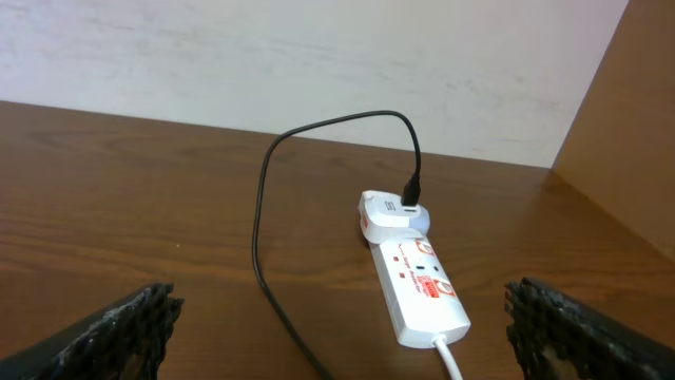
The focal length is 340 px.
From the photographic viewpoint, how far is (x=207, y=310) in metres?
0.276

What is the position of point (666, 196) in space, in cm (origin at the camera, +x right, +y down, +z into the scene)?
(46.3, 1.2, 47.3)

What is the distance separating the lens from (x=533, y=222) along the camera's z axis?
0.479 meters

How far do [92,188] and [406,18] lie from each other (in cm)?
49.0

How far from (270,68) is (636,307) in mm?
559

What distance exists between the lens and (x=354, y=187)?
0.483 m

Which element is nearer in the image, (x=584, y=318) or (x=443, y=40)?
(x=584, y=318)

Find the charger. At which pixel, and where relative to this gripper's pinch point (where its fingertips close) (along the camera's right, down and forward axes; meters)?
(394, 211), offset (0.062, -0.011, 0.253)

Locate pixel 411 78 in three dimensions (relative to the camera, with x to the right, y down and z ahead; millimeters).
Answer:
(130, -184, 575)

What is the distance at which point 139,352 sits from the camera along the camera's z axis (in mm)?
74

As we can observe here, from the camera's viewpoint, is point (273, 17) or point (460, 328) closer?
point (460, 328)

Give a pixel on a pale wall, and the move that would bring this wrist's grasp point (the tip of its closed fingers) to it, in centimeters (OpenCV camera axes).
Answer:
[317,53], offset (-2.6, -24.8, 44.6)

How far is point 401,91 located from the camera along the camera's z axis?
58.4 cm

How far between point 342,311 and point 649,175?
1.683 feet

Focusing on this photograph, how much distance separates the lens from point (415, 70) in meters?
0.568

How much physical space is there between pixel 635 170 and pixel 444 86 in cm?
31.5

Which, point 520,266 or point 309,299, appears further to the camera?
point 520,266

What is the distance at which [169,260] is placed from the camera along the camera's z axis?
31.6cm

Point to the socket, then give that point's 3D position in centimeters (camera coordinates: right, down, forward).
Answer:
(422, 285), at (7.6, 8.4, 29.4)

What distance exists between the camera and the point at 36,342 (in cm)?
23.4
